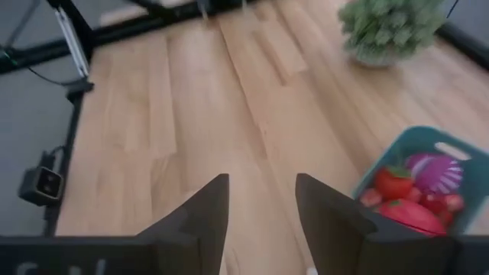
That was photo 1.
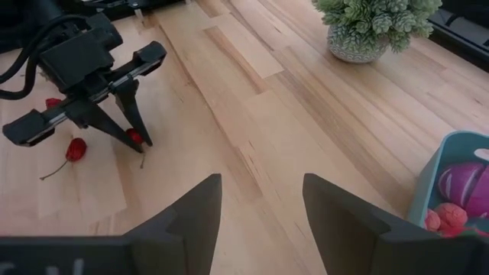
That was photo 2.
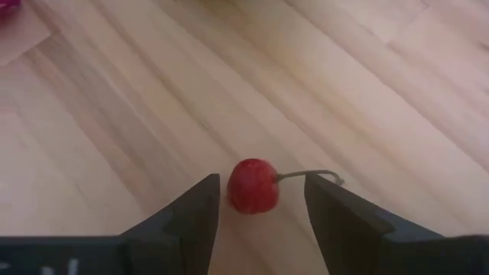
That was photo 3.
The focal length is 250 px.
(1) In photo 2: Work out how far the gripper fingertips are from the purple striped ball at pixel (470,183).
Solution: 9.1 inches.
